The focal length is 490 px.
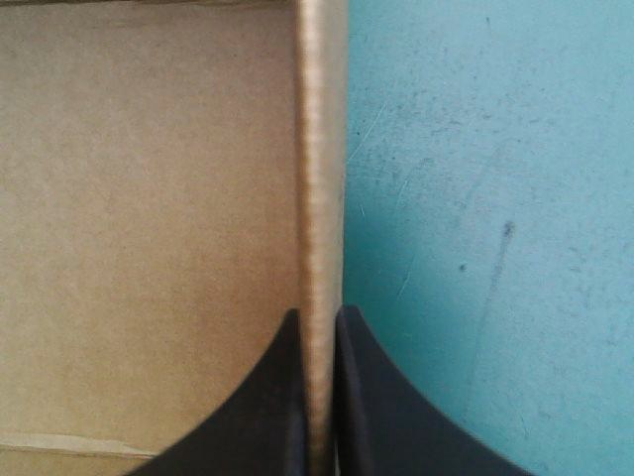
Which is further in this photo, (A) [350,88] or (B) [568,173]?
(A) [350,88]

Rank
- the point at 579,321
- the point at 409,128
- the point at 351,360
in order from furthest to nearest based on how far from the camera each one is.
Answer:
the point at 409,128 > the point at 579,321 > the point at 351,360

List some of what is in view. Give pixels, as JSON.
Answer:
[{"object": "box", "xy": [150, 198]}]

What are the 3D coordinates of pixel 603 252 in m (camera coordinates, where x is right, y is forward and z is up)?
(0.176, 0.302, -0.023)

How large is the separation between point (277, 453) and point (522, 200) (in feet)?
0.956

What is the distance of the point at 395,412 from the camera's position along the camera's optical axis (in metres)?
0.076

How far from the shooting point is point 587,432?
289mm

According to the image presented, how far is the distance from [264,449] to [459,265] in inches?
10.78

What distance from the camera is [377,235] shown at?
33.4 centimetres

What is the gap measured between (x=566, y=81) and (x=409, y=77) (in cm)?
10.0

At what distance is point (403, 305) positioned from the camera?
12.73 inches

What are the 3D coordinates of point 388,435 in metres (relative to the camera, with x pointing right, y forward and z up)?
(0.010, 0.069, -0.031)

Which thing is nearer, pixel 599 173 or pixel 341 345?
pixel 341 345

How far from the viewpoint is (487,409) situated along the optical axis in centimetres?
30.3

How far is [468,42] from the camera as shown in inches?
13.40

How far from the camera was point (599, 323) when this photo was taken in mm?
296

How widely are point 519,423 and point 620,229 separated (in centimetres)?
13.3

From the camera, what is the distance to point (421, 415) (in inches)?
2.95
